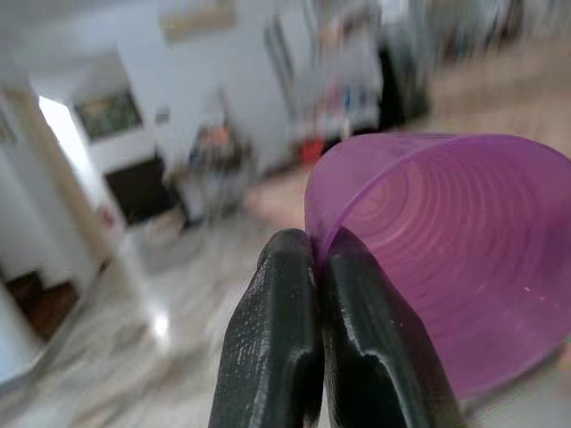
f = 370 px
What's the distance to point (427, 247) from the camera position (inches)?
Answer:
5.7
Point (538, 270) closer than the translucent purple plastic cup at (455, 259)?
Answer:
yes
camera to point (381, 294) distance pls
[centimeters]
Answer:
6.4
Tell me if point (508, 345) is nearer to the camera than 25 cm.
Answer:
yes
